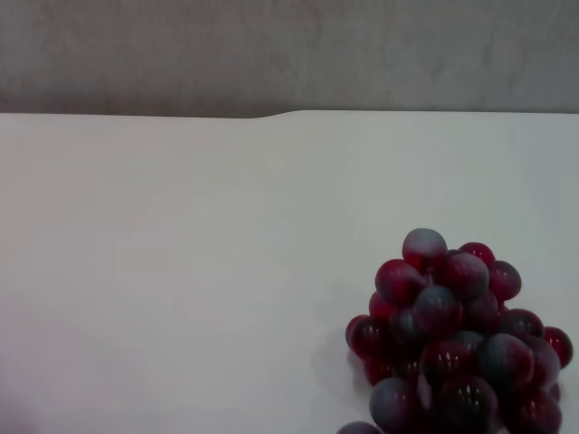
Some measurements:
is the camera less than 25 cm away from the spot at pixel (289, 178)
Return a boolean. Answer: False
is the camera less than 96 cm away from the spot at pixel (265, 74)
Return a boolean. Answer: True
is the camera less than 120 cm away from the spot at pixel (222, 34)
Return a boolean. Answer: True
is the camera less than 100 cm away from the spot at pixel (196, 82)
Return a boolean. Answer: True
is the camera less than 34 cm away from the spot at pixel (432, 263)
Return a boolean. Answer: True
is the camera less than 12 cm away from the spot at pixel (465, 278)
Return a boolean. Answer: False
